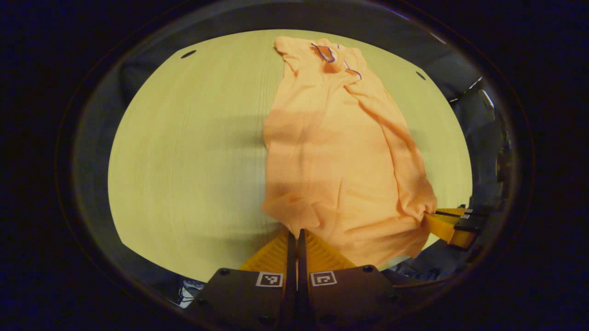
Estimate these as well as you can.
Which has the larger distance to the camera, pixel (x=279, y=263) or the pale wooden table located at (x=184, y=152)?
The pale wooden table located at (x=184, y=152).
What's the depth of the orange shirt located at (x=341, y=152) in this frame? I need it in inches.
About 7.0 inches.
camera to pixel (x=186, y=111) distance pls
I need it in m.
About 0.180 metres.
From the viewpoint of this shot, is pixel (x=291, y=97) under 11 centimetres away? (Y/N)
N.
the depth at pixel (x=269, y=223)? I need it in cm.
About 16.1 centimetres.
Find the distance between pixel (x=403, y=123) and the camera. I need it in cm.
About 19.0 centimetres.
